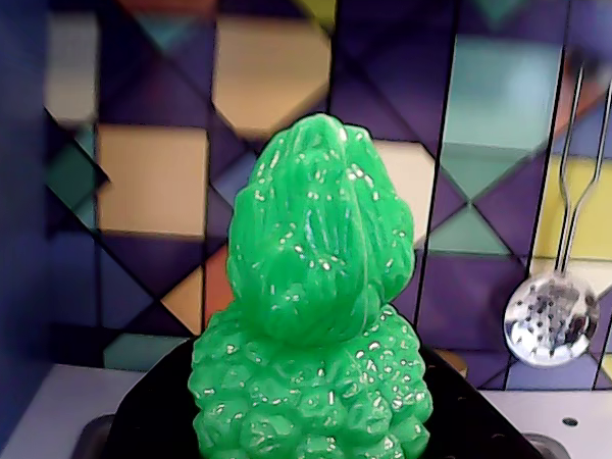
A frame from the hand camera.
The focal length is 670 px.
(1) What is the true 3D distance from pixel [306, 109] to pixel [205, 297] in cm? Answer in a sentence.
Solution: I get 17.8 centimeters.
(2) Estimate how far from the lens pixel [272, 119] is. Use cm. Tell me briefly.
Solution: Roughly 51.0 centimeters.
(3) Give me the depth of pixel [409, 196]. Use cm. Tell me briefly.
Solution: 53.7 centimeters or so.
(4) If I drew a straight line from pixel [214, 272] to pixel [423, 225], how long would it be in cm? Tell me briefly.
Solution: roughly 17.6 centimeters
